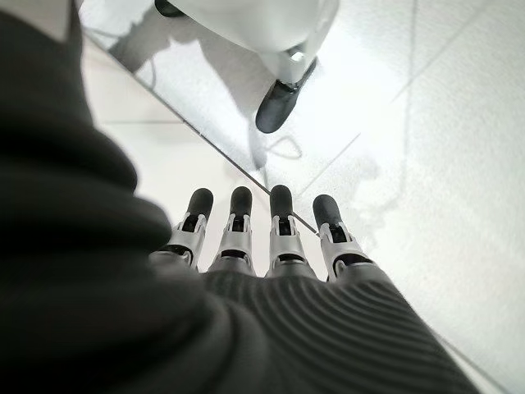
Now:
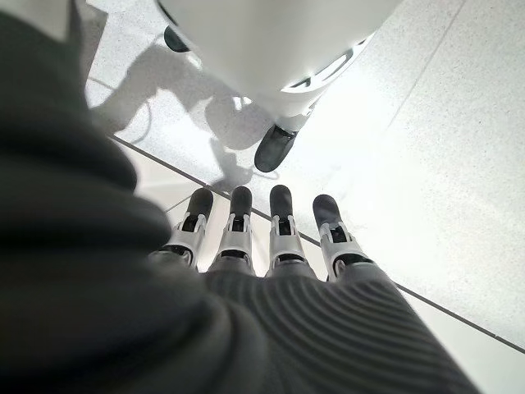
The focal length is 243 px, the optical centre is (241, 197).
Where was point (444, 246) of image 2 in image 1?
[412, 241]
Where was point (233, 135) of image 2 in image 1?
[231, 81]
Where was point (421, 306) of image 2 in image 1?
hidden
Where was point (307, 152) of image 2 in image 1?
[301, 115]
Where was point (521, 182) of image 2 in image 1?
[508, 193]
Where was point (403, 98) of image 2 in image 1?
[412, 76]
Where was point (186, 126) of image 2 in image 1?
[186, 61]
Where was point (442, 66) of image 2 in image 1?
[461, 50]
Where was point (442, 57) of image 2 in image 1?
[463, 40]
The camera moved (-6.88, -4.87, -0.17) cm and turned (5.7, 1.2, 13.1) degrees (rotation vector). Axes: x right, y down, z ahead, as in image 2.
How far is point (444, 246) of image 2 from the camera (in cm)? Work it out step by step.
In image 1: (412, 241)
Lens distortion: small
Corrected for the turn = (412, 241) rotated by (-5.7, -1.2, -13.1) degrees = (415, 226)
Parallax in x = 415 - 444 = -29 px
Pixels from centre = 415 - 241 = 174 px
Depth = (focal length * move right - pixels from centre * move ahead) / parallax = (243 * (-6.88) - 174 * (-0.17)) / (-29) = (-1671.84 - (-29.58)) / (-29) = -1642.26 / (-29) = 56.6 cm
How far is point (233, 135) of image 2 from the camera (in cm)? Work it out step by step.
In image 1: (231, 81)
Lens distortion: small
Corrected for the turn = (231, 81) rotated by (-5.7, -1.2, -13.1) degrees = (204, 115)
Parallax in x = 204 - 233 = -29 px
Pixels from centre = 204 - 241 = -37 px
Depth = (focal length * move right - pixels from centre * move ahead) / parallax = (243 * (-6.88) - (-37) * (-0.17)) / (-29) = (-1671.84 - 6.29) / (-29) = -1678.13 / (-29) = 57.9 cm
